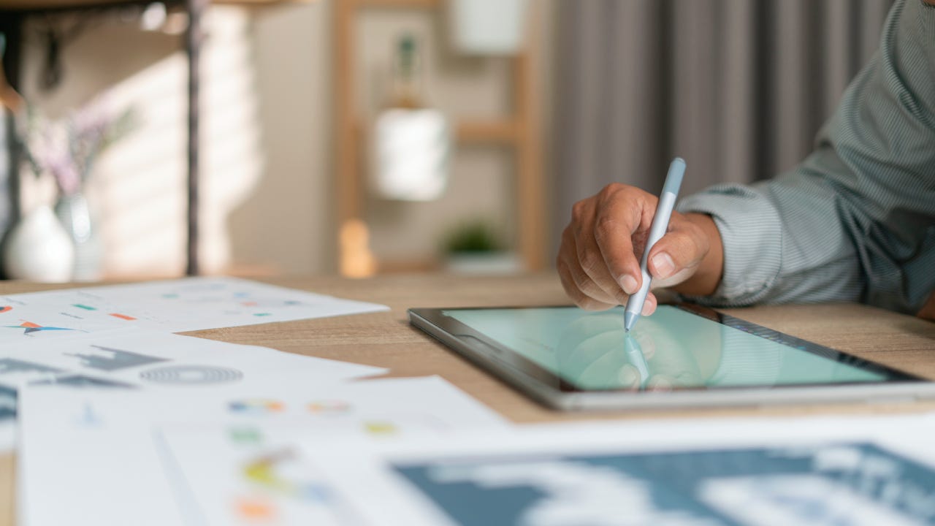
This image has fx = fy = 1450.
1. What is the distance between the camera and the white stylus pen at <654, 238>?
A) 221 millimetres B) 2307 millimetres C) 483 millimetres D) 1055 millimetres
D) 1055 millimetres
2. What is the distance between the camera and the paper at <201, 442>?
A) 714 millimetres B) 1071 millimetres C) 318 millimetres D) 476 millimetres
A) 714 millimetres
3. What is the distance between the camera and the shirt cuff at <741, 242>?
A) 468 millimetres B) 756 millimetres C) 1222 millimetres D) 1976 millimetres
C) 1222 millimetres
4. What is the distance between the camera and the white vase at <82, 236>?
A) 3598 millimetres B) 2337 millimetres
B) 2337 millimetres
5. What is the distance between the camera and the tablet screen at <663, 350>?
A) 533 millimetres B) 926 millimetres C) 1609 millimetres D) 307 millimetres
B) 926 millimetres
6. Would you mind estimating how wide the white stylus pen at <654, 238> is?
8 millimetres
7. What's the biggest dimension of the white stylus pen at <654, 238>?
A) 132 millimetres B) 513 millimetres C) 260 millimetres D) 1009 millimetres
A) 132 millimetres
